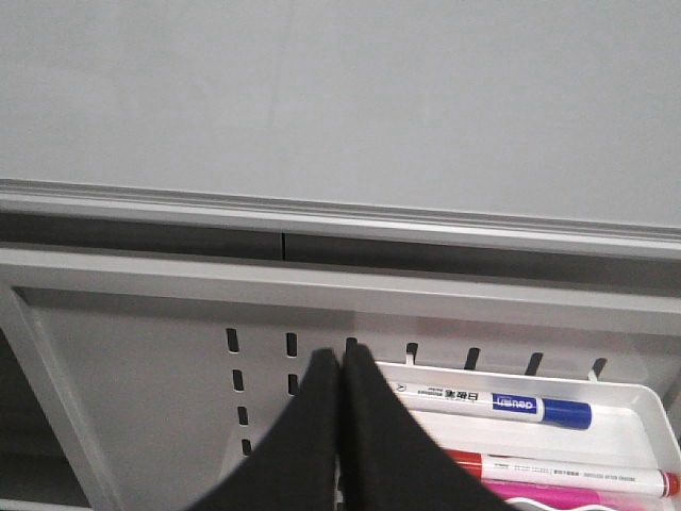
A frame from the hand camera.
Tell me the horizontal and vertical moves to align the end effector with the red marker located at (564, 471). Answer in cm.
Right 12.7 cm; down 15.7 cm
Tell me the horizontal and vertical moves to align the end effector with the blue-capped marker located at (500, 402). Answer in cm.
Right 10.3 cm; down 14.5 cm
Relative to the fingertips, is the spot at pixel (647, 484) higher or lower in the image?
Lower
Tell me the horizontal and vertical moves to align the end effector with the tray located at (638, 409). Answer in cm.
Right 19.2 cm; down 14.8 cm
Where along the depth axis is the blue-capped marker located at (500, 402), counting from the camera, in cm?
About 34.0 cm
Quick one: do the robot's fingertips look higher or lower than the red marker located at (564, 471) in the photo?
Higher
